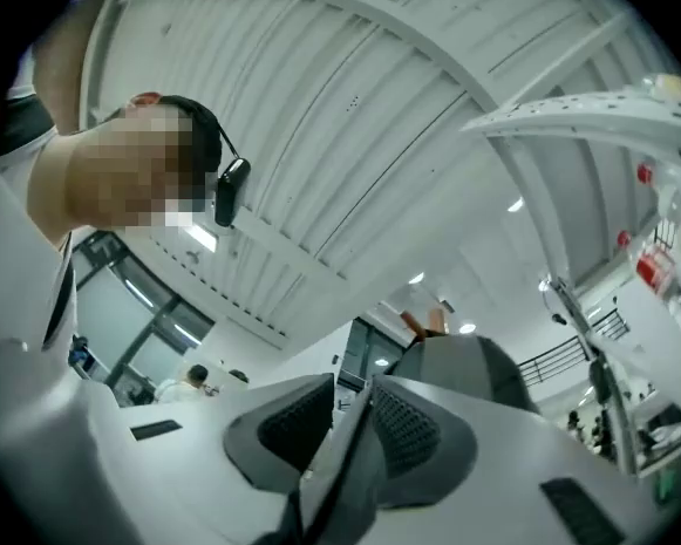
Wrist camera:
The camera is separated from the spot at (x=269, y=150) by 1.27 meters.
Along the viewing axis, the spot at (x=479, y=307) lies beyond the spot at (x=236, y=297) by 1.72 meters.
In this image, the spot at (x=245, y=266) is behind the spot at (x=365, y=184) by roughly 0.88 meters.
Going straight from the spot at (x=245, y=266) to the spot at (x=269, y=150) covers 1.45 meters.
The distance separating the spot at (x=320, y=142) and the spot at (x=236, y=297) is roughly 2.56 meters.
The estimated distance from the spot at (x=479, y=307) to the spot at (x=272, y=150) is 6.03 meters.
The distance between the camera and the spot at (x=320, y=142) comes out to 1.17 meters.
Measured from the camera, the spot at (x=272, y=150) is 1.27 meters away.
